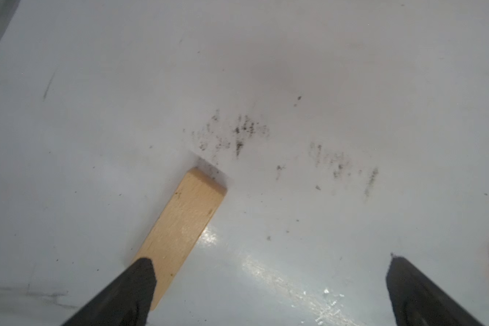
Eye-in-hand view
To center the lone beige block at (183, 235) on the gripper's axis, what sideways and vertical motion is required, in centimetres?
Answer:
left: 5.8; down: 4.0
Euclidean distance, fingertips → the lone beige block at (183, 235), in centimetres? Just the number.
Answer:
8.8
